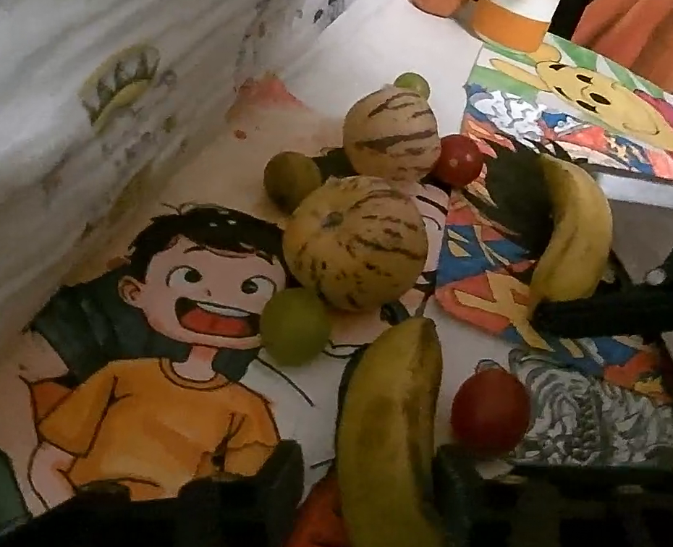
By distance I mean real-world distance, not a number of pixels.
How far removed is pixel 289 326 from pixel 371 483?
6.3 centimetres

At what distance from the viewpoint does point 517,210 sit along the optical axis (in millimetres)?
292

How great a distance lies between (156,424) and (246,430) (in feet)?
0.097

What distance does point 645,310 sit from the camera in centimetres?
16.8

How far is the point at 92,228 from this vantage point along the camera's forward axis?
0.525ft

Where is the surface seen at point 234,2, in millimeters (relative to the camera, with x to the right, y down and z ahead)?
(-39, -103, 183)

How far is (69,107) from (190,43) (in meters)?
0.060

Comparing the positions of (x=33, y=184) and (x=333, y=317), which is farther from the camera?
(x=333, y=317)

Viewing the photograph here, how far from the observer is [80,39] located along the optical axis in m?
0.117

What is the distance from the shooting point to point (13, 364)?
0.157m

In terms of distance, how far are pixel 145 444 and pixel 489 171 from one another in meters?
0.251

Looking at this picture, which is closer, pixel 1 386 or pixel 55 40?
pixel 55 40

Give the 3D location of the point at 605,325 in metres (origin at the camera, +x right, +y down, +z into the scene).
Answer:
(0.102, 0.018, 0.186)

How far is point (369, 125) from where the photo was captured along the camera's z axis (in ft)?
0.835

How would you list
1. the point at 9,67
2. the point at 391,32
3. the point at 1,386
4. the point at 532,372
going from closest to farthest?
the point at 9,67 → the point at 1,386 → the point at 532,372 → the point at 391,32

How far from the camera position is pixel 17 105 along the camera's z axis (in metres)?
0.107

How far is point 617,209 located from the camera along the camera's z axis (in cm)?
32.1

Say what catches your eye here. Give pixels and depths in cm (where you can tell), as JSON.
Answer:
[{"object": "cartoon picture board", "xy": [602, 116]}, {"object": "yellow banana", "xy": [392, 441], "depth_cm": 14.7}, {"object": "printed quilt", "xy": [1, 79], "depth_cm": 9.9}]
